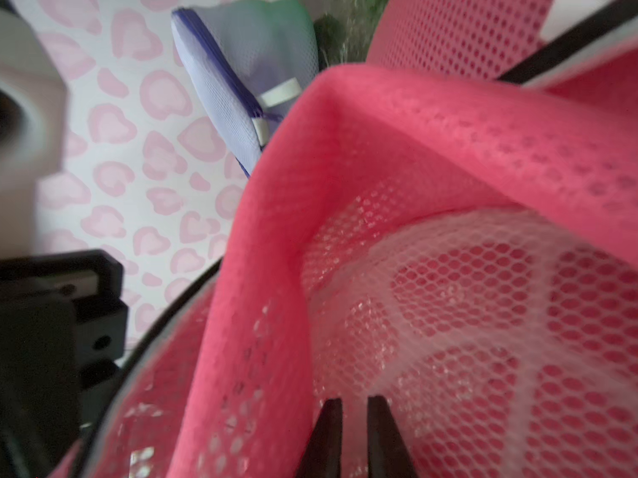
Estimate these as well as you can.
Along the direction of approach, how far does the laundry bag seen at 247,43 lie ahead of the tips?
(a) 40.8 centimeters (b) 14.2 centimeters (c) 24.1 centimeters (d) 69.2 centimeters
(c)
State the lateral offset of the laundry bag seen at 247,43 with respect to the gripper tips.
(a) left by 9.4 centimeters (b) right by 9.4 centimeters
(a)
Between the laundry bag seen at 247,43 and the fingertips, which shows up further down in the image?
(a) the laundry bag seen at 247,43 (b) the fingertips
(b)
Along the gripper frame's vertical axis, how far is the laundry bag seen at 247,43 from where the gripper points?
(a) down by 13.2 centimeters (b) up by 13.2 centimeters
(b)
